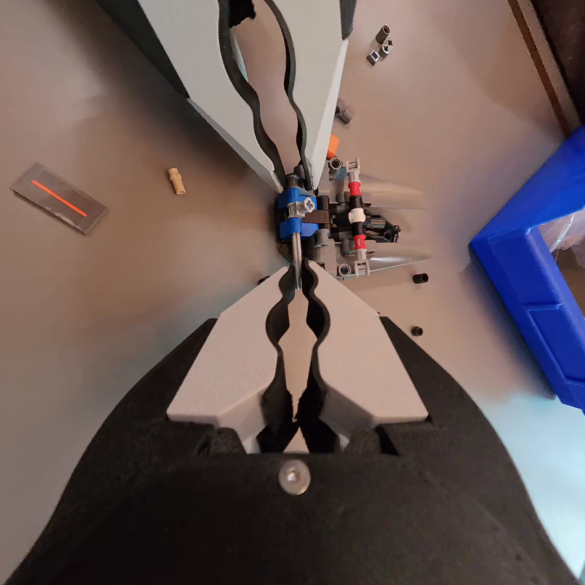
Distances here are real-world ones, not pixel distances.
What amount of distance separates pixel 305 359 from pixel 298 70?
0.141 meters

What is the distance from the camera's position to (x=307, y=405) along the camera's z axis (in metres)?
0.159

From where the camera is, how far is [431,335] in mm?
204

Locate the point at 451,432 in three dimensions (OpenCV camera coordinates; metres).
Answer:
(0.036, 0.031, 0.060)

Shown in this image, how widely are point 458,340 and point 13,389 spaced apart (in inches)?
10.58

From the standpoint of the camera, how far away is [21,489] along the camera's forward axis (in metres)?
0.114

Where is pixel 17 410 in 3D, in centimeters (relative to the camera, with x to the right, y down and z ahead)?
(-11.4, 4.9, 11.6)

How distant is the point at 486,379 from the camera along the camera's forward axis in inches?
8.73

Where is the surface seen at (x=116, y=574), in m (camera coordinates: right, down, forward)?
(-0.025, 0.041, 0.040)

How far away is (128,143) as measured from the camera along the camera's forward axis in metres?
0.138

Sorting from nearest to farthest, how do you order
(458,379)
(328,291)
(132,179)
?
(328,291), (132,179), (458,379)

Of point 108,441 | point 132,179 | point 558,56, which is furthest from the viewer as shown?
point 558,56

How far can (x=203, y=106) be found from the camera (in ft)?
0.360

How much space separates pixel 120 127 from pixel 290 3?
10.0 cm

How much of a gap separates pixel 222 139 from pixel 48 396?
15.3 cm

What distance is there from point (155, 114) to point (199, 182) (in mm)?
40

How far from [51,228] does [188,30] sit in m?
0.101

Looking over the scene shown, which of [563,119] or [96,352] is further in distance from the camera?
[563,119]

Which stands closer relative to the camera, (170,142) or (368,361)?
(368,361)

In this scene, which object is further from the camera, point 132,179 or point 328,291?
point 132,179

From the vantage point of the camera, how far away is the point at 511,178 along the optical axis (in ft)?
0.847

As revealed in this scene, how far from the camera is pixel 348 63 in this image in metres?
0.195

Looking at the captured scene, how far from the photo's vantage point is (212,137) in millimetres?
154
